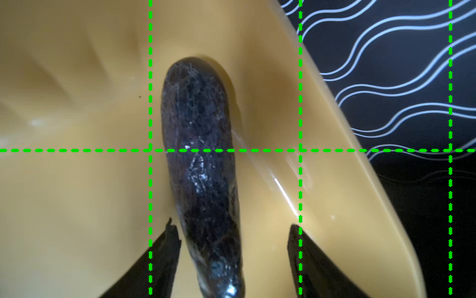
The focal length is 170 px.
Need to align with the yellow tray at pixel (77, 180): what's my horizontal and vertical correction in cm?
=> left 8.7 cm / up 2.8 cm
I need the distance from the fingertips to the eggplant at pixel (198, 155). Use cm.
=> roughly 4.8 cm
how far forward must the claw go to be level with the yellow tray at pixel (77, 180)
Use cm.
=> roughly 1.1 cm
